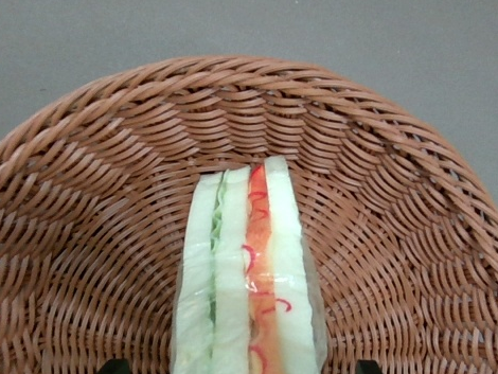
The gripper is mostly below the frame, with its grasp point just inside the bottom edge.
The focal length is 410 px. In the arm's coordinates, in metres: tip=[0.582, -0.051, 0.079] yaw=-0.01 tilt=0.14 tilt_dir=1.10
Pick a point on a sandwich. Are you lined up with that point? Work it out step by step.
Sandwich: pixel (248, 334)
Going straight down, the gripper lands at: (245, 370)
Error right in the image ~ 0.002 m
Error up in the image ~ 0.021 m
Image right, in the arm's axes = (cos(yaw), sin(yaw)) = (cos(-0.01), sin(-0.01)) = (1.000, -0.010)
Image up, in the arm's axes = (-sin(yaw), cos(yaw)) = (0.010, 1.000)
Move = error right * image right + error up * image up = 0.002 * (1.000, -0.010) + 0.021 * (0.010, 1.000) = (0.002, 0.021) m
New position = tip + move = (0.582, -0.051) + (0.002, 0.021) = (0.584, -0.030) m
Distance to move = sqrt(0.002**2 + 0.021**2) = 0.021 m
Lined up (within 0.02 m)? 0.021 >= 0.02, so no
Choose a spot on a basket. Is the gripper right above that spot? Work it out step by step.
Basket: pixel (60, 245)
Going straight down, the gripper lands at: (245, 370)
Error right in the image ~ -0.098 m
Error up in the image ~ 0.048 m
Image right, in the arm's axes = (cos(yaw), sin(yaw)) = (cos(-0.01), sin(-0.01)) = (1.000, -0.010)
Image up, in the arm's axes = (-sin(yaw), cos(yaw)) = (0.010, 1.000)
Move = error right * image right + error up * image up = -0.098 * (1.000, -0.010) + 0.048 * (0.010, 1.000) = (-0.098, 0.049) m
New position = tip + move = (0.582, -0.051) + (-0.098, 0.049) = (0.484, -0.002) m
Distance to move = sqrt((-0.098)**2 + 0.049**2) = 0.110 m
Lined up (within 0.02 m)? 0.110 >= 0.02, so no
